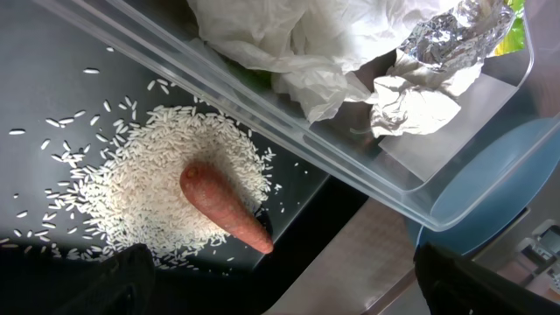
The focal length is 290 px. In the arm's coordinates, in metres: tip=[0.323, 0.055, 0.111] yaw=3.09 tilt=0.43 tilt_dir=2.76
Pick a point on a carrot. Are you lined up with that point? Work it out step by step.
Carrot: at (208, 192)
Spot straight below the gripper: (209, 115)
Gap right in the picture: about -0.011 m
Gap up in the picture: about -0.039 m
Picture right, in the arm's axes = (cos(yaw), sin(yaw)) = (cos(3.09), sin(3.09)) = (-0.999, 0.052)
Picture up, in the arm's axes = (-sin(yaw), cos(yaw)) = (-0.052, -0.999)
Move = gap right * picture right + gap up * picture up = -0.011 * (-0.999, 0.052) + (-0.039) * (-0.052, -0.999) = (0.013, 0.038) m
New position = tip + move = (0.323, 0.055) + (0.013, 0.038) = (0.336, 0.093) m
Length of the move = sqrt(0.013^2 + 0.038^2) = 0.040 m
Lined up (within 0.02 m)? 0.040 >= 0.02, so no
